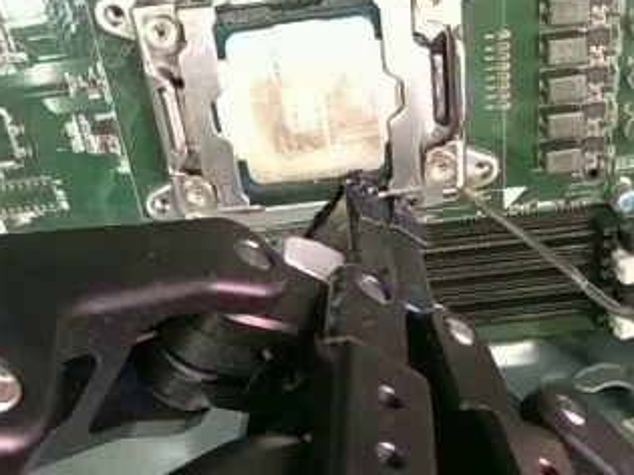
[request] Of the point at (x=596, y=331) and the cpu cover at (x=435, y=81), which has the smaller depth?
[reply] the cpu cover at (x=435, y=81)
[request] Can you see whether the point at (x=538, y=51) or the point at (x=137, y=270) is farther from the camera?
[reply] the point at (x=538, y=51)
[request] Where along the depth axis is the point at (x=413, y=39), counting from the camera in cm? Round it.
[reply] 21 cm
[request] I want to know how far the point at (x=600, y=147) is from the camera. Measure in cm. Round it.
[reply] 23 cm
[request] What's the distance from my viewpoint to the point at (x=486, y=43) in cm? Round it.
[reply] 21 cm
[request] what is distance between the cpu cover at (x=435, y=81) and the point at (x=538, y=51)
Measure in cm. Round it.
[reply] 3 cm
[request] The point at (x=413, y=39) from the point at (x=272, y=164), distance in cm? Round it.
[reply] 5 cm
